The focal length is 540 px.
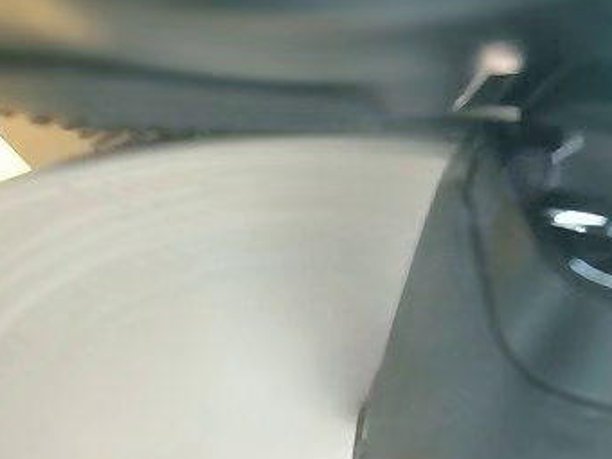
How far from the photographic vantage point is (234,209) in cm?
7.6

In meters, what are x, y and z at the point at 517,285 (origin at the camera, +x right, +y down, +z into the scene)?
(0.020, 0.005, 0.050)

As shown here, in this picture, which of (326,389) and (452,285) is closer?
(452,285)

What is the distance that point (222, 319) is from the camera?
0.090 metres

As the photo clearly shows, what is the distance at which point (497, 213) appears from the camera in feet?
0.168

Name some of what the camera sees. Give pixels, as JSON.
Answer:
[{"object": "plate", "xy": [76, 423]}]

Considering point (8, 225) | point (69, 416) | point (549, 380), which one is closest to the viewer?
point (549, 380)

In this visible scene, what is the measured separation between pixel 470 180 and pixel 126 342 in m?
0.062

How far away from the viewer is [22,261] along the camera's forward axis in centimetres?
7.4

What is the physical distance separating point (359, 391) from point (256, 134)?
0.057 metres

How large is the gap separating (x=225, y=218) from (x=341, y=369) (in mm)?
39

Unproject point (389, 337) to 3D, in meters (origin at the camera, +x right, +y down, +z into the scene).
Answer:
(0.010, 0.013, 0.065)

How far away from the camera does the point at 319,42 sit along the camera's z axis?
5.7 centimetres

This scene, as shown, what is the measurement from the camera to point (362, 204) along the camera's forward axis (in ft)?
0.254

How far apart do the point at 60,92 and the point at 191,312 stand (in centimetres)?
3.8

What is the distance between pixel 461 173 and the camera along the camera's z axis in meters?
0.054

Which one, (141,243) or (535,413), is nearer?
(535,413)

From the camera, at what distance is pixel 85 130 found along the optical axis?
6.7 centimetres
